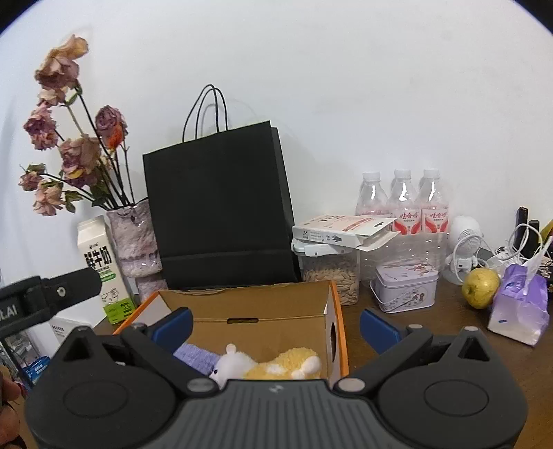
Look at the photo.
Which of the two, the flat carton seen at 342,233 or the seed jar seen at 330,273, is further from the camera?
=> the seed jar
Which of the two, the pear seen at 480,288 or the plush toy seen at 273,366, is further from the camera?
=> the pear
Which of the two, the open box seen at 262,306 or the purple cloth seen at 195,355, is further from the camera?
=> the open box
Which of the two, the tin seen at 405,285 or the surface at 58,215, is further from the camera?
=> the surface at 58,215
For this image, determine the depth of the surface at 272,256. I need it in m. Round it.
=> ~0.42 meters
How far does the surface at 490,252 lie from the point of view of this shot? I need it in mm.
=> ~403 millimeters
